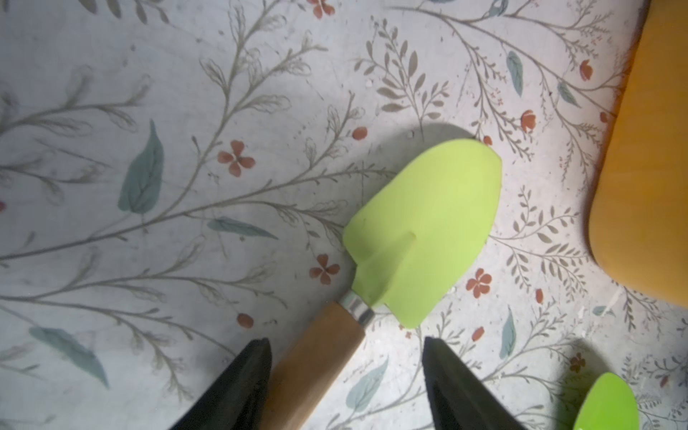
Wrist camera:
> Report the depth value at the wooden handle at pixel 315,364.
9.5 cm
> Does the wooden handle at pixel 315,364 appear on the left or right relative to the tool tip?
Left
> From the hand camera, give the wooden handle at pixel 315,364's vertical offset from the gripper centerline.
Down 0.5 cm
